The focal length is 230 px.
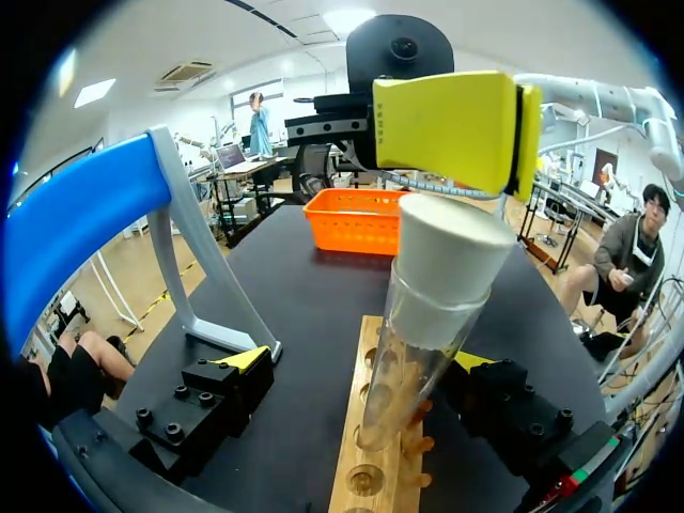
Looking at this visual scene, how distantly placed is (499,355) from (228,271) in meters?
0.33

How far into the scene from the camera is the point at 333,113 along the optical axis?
11.0 cm

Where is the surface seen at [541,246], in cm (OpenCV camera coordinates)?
(228.3, -25.2, 204.4)

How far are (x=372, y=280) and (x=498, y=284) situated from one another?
0.24 metres

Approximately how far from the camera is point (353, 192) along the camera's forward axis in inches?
19.77

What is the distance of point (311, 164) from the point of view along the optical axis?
1348mm

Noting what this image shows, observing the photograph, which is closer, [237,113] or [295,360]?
[295,360]

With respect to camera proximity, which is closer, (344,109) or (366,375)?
(344,109)

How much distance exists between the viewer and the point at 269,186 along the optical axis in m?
2.31

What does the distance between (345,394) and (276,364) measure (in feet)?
0.30

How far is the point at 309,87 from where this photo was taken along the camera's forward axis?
387.2 centimetres

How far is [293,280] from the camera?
37.5 cm

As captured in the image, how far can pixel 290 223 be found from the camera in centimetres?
56.4

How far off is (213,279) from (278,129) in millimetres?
5749

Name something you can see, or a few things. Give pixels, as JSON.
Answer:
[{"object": "stopper", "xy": [449, 257]}]

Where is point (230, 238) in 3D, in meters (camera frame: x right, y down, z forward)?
(-1.226, -0.283, 2.025)

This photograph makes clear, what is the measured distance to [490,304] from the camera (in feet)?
1.04
